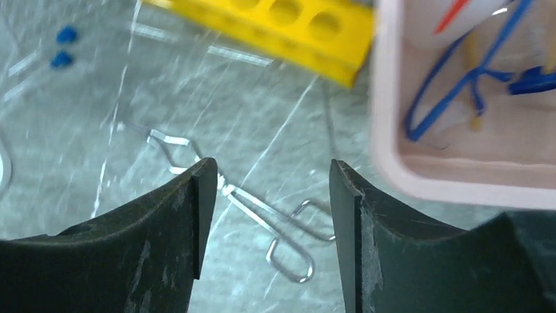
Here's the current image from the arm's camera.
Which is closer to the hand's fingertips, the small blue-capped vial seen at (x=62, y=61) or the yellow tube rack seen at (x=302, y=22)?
the yellow tube rack
